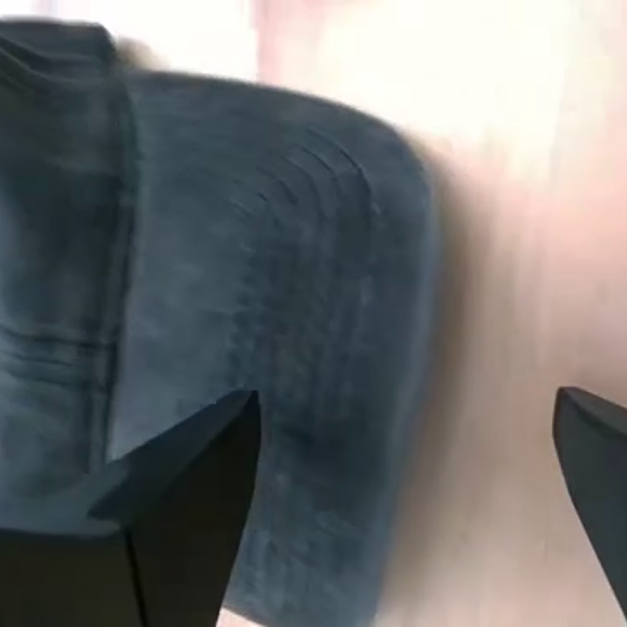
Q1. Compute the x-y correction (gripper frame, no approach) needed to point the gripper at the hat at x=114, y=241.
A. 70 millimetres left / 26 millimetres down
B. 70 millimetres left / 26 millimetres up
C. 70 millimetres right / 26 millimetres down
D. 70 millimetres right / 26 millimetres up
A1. B

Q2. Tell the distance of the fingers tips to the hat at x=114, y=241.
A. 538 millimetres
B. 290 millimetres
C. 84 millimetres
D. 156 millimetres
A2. C

